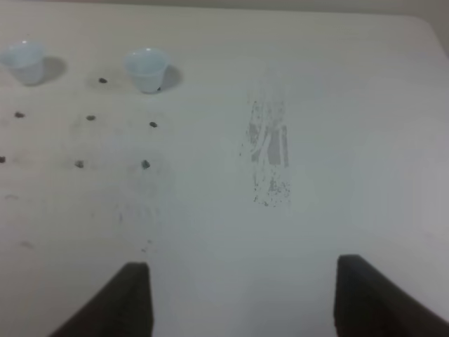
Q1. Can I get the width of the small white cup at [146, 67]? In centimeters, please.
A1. 4.9 centimeters

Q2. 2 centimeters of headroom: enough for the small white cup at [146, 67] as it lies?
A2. no

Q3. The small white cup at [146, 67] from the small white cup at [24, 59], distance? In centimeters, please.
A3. 15.7 centimeters

